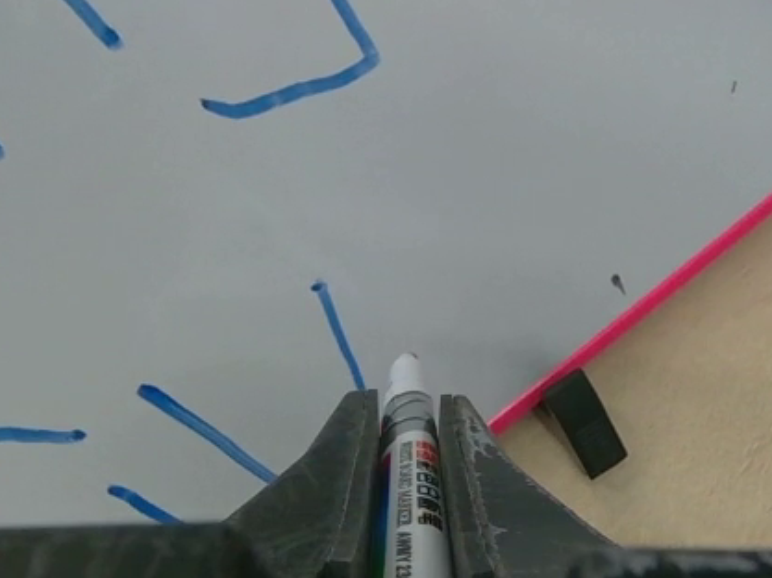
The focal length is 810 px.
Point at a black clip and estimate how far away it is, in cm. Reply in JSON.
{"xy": [587, 421], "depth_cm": 22.0}
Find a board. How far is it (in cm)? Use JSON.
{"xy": [550, 45], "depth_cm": 19.0}
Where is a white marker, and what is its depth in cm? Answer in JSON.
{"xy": [402, 527], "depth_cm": 8.5}
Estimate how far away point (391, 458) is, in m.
0.108
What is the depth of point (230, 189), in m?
0.175
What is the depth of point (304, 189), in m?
0.181
